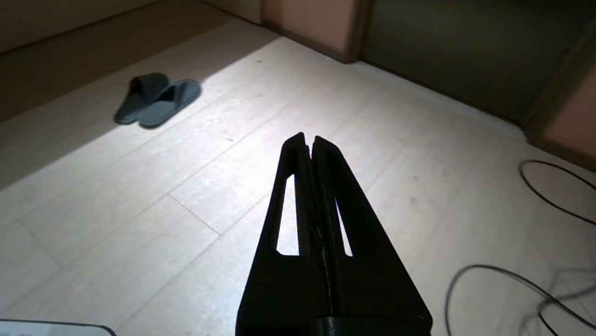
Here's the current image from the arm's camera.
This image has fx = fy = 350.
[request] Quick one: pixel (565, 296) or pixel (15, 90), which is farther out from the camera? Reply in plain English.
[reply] Of pixel (15, 90) and pixel (565, 296), the camera is farther from pixel (15, 90).
